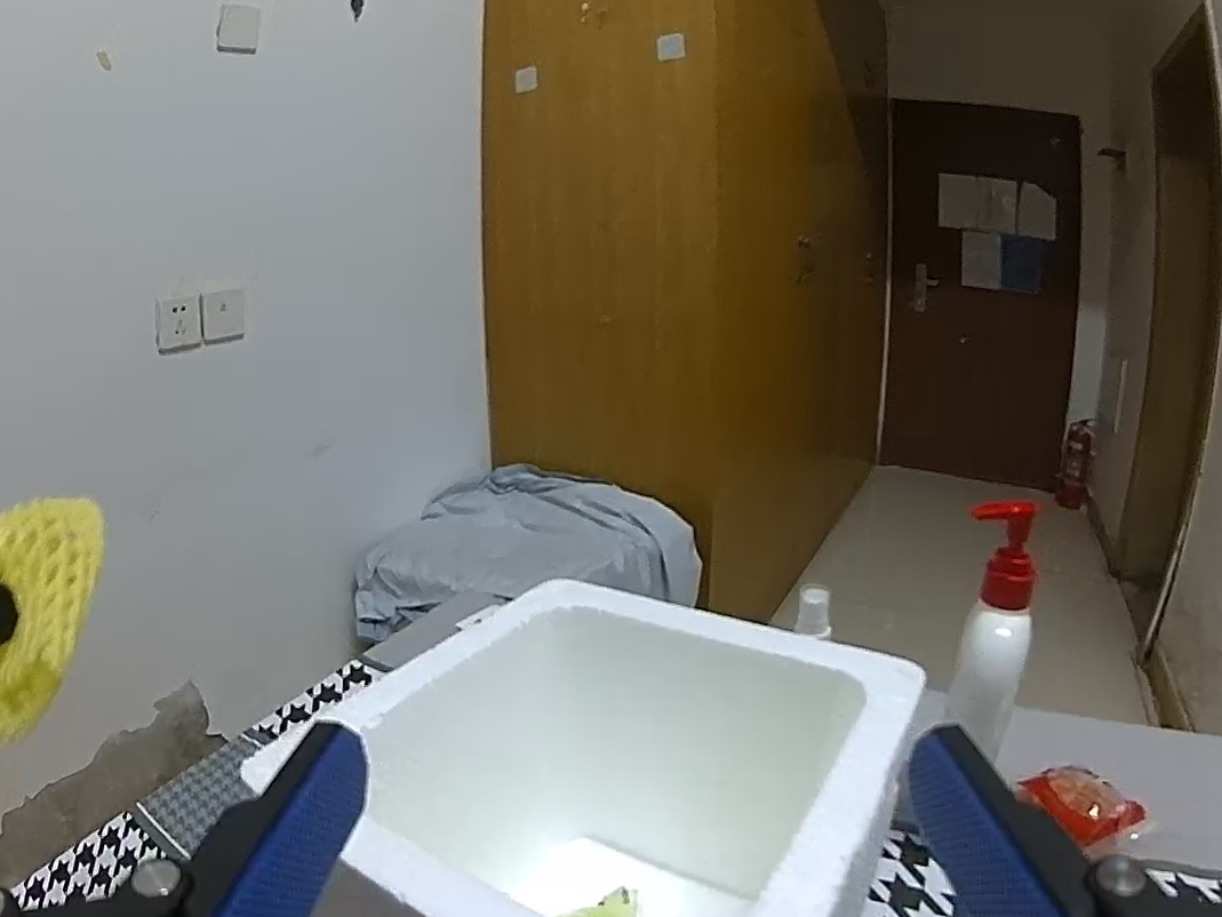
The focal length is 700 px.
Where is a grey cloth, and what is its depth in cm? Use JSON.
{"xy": [504, 531], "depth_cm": 145.9}
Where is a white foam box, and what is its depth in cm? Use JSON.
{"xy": [592, 742], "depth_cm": 31.8}
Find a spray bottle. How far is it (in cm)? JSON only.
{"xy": [992, 654], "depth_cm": 31.3}
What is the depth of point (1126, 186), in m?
2.334
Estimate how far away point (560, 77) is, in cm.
132.4
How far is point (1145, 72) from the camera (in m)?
1.785
